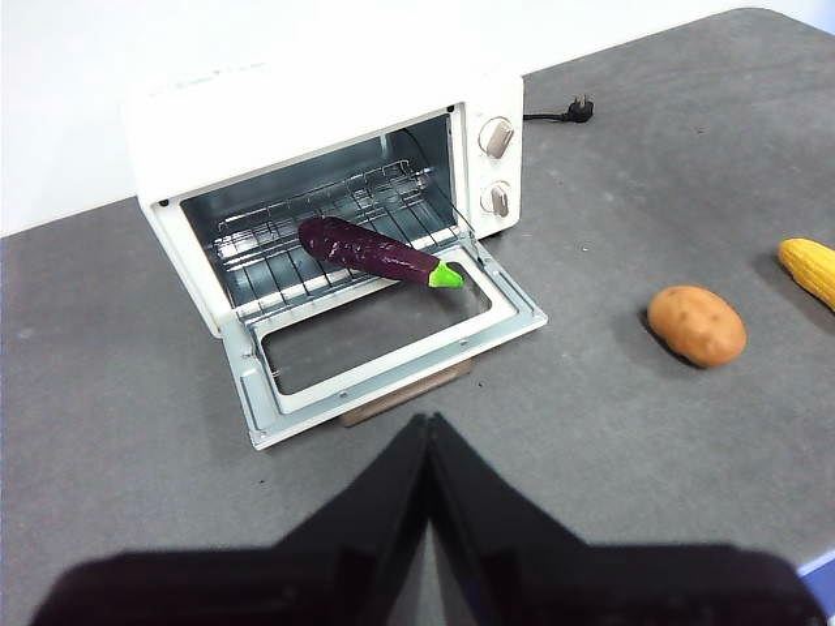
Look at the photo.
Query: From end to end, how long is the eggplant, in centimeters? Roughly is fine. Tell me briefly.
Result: 17 cm end to end.
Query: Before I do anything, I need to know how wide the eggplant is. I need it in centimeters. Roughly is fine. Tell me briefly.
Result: About 4 cm, judging by the image.
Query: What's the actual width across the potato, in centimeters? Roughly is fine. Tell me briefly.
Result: It's about 6 cm across.
